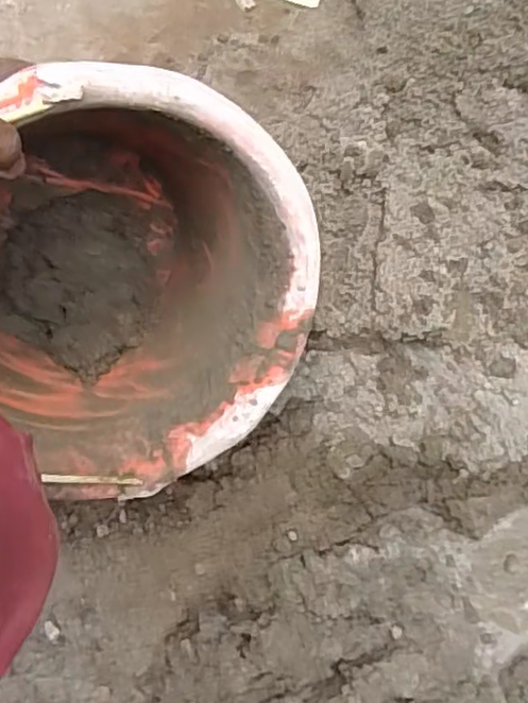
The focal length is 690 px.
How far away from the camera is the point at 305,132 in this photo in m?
0.611

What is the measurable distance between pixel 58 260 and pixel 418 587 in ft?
1.246

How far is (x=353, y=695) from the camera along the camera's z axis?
494 mm

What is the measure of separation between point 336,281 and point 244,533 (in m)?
0.208

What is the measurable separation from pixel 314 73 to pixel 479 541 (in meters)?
0.455

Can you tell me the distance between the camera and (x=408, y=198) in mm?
548

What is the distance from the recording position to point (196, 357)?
1.851ft

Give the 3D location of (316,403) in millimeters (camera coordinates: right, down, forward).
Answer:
(42, 42, 588)

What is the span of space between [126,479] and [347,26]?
49.3cm

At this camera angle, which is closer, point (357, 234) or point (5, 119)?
point (5, 119)

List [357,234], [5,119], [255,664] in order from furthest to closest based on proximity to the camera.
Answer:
[357,234] → [255,664] → [5,119]

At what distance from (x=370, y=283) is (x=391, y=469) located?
14.4 centimetres

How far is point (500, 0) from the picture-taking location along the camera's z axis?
0.550m

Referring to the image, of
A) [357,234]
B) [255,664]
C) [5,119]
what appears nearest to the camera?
[5,119]

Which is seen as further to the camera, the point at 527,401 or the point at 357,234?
the point at 357,234

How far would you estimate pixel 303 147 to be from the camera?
1.977ft

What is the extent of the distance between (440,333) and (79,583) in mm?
355

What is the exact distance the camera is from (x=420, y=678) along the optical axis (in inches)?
19.51

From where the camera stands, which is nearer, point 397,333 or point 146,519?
point 397,333

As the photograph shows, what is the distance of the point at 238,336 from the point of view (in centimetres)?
53.1

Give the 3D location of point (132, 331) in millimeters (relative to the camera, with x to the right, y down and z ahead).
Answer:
(-118, -18, 608)

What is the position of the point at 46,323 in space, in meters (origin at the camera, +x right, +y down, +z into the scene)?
(-0.190, -0.025, 0.587)

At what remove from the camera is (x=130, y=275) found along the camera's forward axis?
602 millimetres
